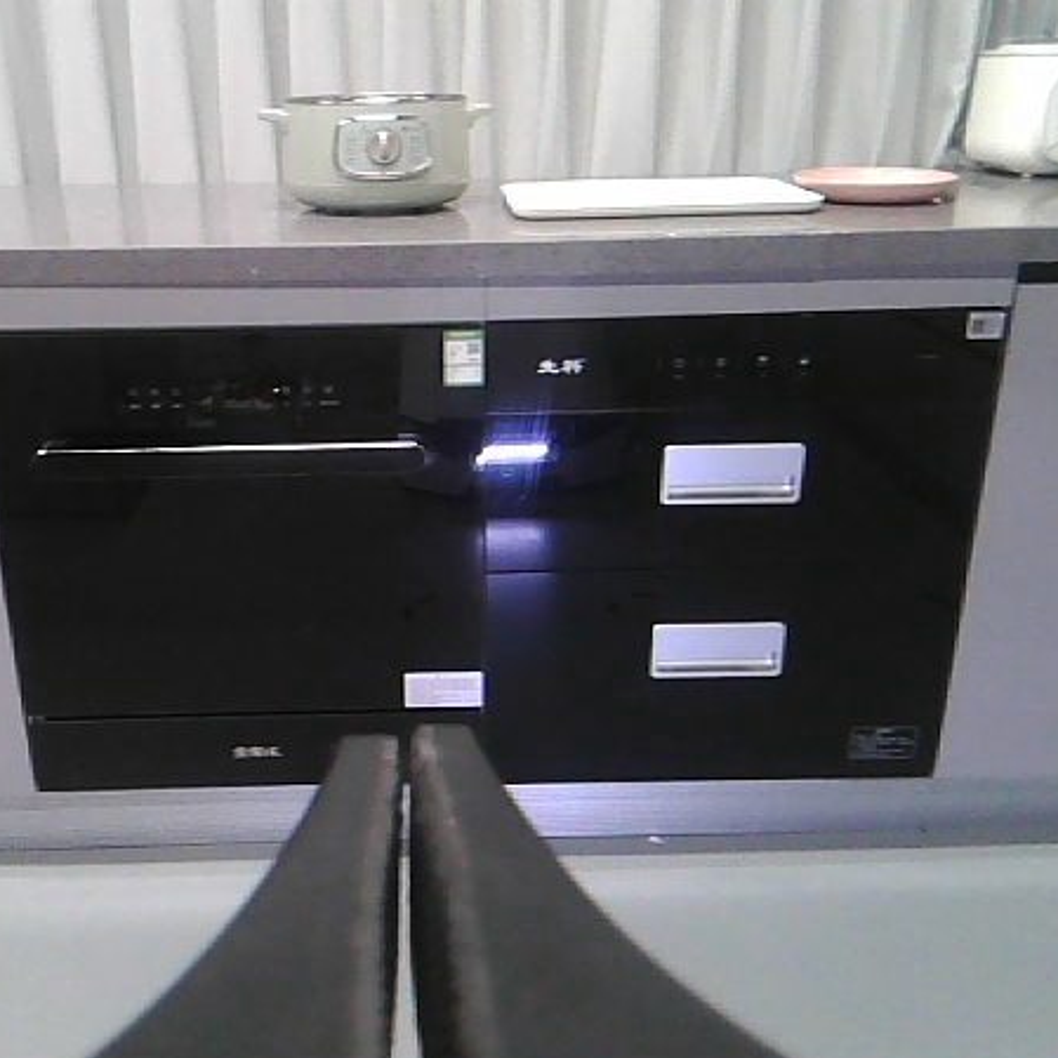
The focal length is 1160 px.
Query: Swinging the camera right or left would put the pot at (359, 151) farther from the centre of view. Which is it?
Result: right
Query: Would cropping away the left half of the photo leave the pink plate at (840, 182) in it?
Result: yes
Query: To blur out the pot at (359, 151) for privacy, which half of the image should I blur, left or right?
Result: left
